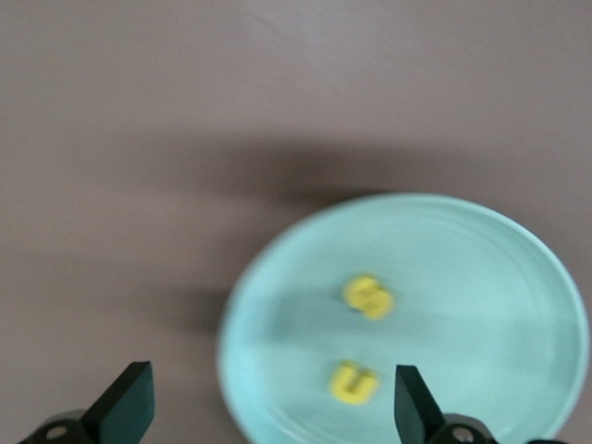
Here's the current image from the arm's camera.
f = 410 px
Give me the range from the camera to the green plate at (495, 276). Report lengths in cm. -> 22.6 centimetres from the camera.
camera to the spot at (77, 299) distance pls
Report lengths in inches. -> About 9.9 inches from the camera.
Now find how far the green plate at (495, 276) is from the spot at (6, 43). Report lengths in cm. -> approx 28.5 centimetres
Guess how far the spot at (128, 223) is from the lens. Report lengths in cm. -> Maybe 23.6 centimetres.
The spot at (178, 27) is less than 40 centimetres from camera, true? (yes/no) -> yes
